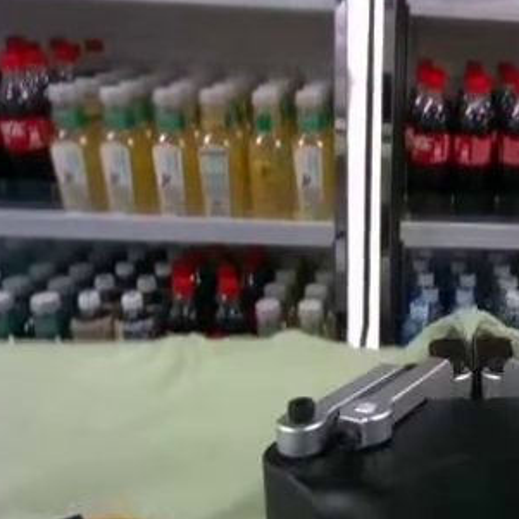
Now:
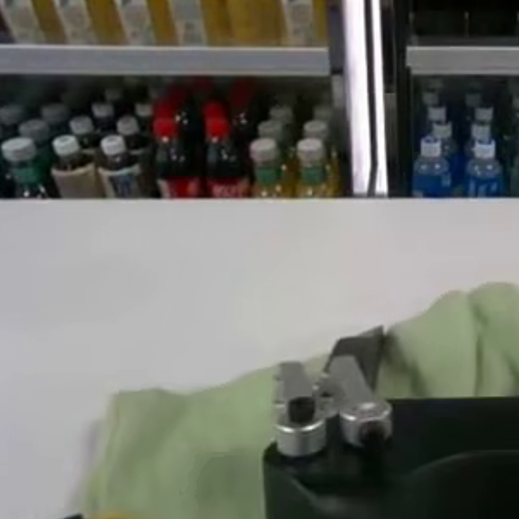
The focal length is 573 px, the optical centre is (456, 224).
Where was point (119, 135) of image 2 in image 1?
[138, 291]
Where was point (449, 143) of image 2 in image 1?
[435, 307]
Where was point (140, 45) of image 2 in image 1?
[170, 216]
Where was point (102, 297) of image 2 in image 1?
[160, 415]
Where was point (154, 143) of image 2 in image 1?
[168, 300]
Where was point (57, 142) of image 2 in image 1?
[82, 296]
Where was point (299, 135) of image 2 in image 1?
[300, 296]
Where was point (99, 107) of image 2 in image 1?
[121, 267]
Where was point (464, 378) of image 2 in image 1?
hidden
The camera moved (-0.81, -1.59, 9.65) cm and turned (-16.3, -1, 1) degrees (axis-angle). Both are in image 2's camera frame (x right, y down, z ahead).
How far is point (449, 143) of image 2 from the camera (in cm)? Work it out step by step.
Match in image 1: (435, 307)
Lens distortion: small
Corrected for the turn = (435, 307) rotated by (16.3, 1, -1) degrees = (445, 143)
Shift in x = 445 - 449 = -4 px, too small to triangulate
Depth ≈ 90.8 cm
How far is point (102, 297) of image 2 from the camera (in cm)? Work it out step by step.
Match in image 1: (160, 415)
Lens distortion: small
Corrected for the turn = (160, 415) rotated by (16.3, 1, -1) degrees = (189, 249)
Shift in x = 189 - 102 = 87 px
Pixels from centre = 189 - 456 = -267 px
Depth = (focal length * move right - pixels from centre * move ahead) / shift = (573 * (-0.81) - (-267) * 9.65) / 87 = (-464.13 - (-2576.55)) / 87 = 2112.42 / 87 = 24.3 cm
